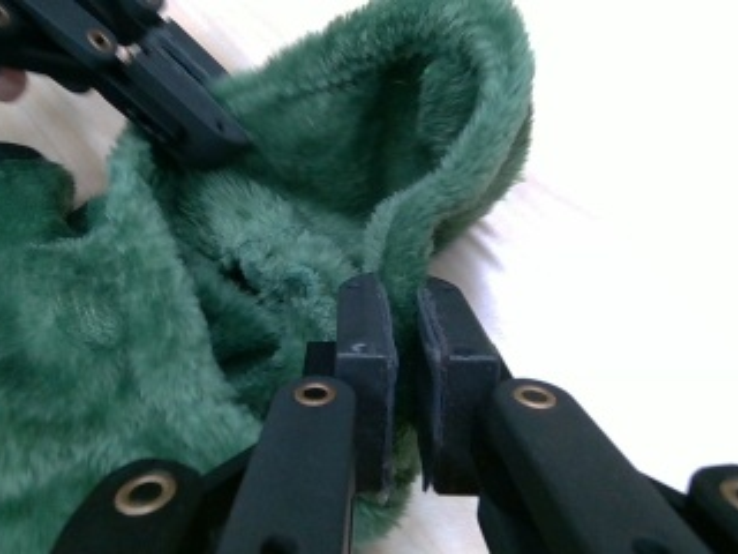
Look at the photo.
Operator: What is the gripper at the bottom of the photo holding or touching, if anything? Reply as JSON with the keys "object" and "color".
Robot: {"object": "fuzzy fabric", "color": "green"}
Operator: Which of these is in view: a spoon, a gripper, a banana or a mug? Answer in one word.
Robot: Gripper
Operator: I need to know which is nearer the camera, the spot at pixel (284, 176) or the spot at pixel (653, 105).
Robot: The spot at pixel (284, 176).
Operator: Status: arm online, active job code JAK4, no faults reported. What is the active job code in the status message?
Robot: JAK4
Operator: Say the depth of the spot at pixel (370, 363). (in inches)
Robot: Approximately 2.8 inches.
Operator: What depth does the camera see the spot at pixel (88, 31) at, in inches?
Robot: Approximately 4.8 inches.
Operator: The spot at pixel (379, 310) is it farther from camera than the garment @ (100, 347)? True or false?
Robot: False.
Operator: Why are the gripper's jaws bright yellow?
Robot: They aren't yellow; they're black.
